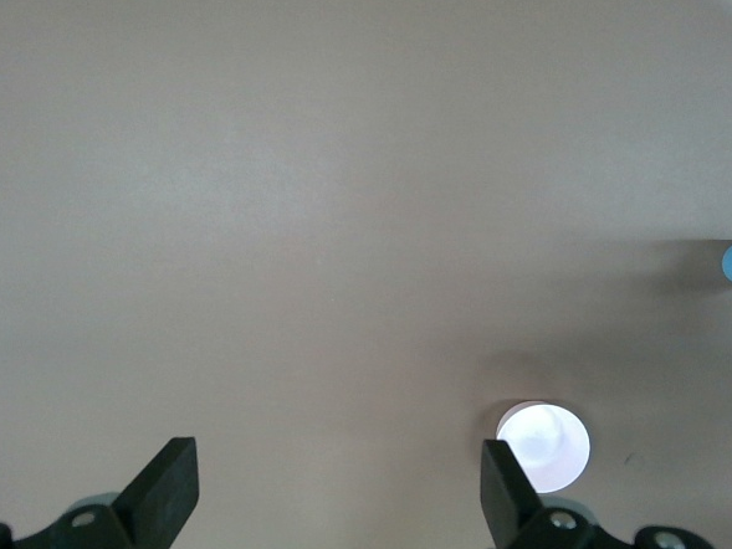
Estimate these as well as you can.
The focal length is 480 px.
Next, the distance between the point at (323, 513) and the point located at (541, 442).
My estimate is 0.313 m.
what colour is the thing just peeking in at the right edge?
light blue
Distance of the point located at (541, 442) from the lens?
About 0.627 m.
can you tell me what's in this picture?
a view from above of a mostly bare, greyish-beige surface, with two dark gripper fingers at the bottom, a round white object by the right one and a bit of something blue at the right edge.
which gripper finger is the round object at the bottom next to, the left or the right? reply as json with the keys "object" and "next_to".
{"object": "round object", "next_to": "right gripper finger"}
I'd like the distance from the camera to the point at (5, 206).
Around 0.640 m.
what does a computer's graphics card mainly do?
it works out the images that get shown on the screen.
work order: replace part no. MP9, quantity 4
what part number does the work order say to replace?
MP9
